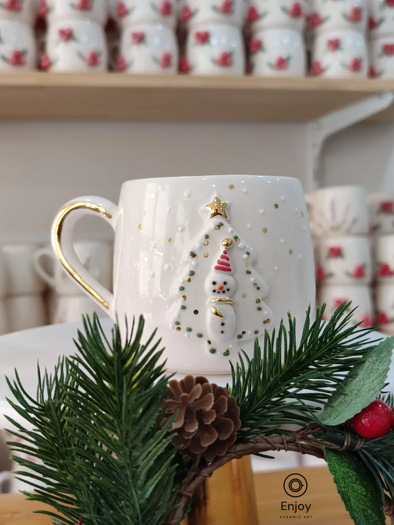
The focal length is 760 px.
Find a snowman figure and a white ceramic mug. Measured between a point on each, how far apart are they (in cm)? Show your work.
Snowman figure: pixel (221, 300), depth ≈ 41.6 cm
White ceramic mug: pixel (199, 261), depth ≈ 41.9 cm
Gap in the image plane ≈ 2.5 cm
Depth gap = 41.9 − 41.6 = 0.3 cm
Distance = √(gap in the image plane² + depth gap²) = √(2.5² + 0.3²) = 2.5 cm
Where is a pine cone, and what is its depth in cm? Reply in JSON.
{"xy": [201, 417], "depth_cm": 31.0}
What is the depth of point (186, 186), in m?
0.422
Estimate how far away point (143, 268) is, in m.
0.434
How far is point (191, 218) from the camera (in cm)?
42.2
